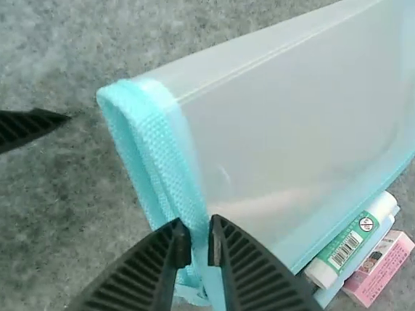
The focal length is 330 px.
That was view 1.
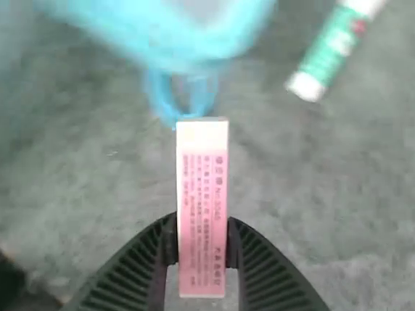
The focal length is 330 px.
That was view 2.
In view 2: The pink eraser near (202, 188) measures 1.8 centimetres across.
